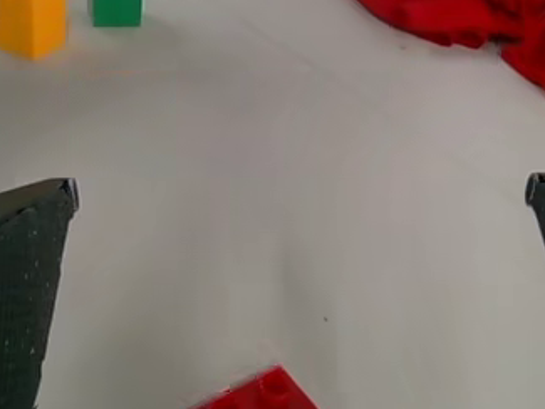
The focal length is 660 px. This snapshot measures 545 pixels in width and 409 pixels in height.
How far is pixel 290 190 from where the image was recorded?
12.20 inches

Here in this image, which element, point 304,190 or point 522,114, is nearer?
point 304,190

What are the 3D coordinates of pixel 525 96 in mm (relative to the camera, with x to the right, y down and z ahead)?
(169, -73, 435)

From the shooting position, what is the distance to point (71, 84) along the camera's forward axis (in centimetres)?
35.7

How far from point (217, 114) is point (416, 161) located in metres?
0.109

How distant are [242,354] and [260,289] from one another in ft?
0.106

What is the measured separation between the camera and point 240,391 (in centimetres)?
17.7

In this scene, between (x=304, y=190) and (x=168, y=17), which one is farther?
(x=168, y=17)

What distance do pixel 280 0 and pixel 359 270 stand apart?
0.301 metres

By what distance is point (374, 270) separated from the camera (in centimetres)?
27.4

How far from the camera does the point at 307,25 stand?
47.4 cm

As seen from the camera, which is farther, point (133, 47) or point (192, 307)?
point (133, 47)

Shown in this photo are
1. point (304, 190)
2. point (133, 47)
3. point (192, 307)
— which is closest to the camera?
point (192, 307)

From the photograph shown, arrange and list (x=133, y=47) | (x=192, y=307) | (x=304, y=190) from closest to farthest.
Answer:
(x=192, y=307) < (x=304, y=190) < (x=133, y=47)

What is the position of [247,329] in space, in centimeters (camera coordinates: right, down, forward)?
(-0.9, 4.4, 24.0)

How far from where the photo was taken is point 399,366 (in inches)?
9.32

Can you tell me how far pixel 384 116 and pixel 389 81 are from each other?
0.162 ft

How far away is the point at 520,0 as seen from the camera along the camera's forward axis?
51.1 cm

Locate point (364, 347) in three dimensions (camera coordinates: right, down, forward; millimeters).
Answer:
(33, 51, 241)

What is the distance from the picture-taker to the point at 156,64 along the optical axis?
1.281 ft

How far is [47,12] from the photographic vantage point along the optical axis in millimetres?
366

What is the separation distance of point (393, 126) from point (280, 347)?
0.180 metres

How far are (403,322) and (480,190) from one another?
112mm
